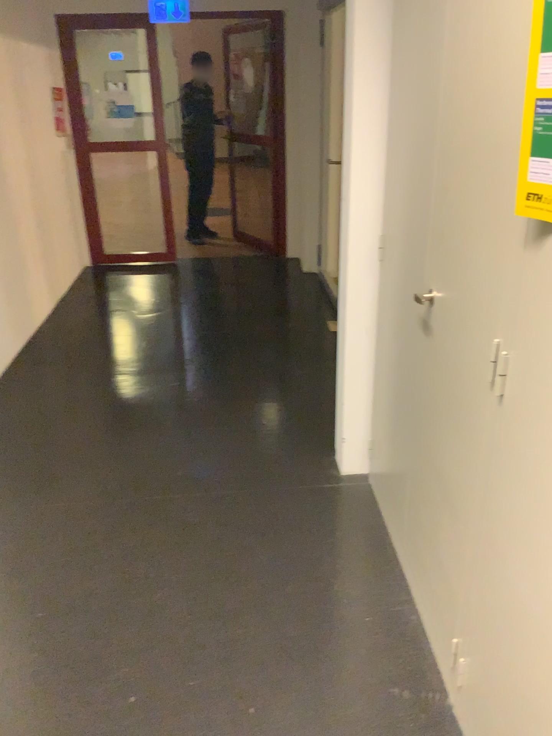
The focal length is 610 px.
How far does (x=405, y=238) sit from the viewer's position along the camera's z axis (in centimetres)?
177

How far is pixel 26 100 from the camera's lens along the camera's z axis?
407 centimetres

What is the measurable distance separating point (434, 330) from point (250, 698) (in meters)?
1.07

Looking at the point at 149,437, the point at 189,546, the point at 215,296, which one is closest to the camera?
the point at 189,546

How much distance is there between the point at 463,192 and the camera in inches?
53.0

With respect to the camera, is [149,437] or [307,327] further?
[307,327]

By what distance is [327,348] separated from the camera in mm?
3842

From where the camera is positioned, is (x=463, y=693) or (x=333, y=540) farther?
(x=333, y=540)

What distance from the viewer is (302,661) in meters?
1.69

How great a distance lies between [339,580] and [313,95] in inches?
152

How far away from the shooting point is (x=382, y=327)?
194cm

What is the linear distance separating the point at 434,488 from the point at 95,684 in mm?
1048

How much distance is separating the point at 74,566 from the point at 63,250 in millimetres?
3476

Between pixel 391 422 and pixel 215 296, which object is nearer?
pixel 391 422

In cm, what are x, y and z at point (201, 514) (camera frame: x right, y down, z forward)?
(-28, 58, 229)

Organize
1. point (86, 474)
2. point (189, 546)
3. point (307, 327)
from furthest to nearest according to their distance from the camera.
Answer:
point (307, 327), point (86, 474), point (189, 546)

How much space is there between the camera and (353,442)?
245 centimetres

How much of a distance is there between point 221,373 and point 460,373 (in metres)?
2.22

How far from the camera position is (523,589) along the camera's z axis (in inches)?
41.4

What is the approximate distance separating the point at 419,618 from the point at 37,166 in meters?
4.00

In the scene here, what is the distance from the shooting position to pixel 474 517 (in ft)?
4.32

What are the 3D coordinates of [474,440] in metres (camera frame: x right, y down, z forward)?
(0.43, 0.17, 1.30)

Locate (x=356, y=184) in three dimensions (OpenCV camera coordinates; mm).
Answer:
(278, -599, 2082)
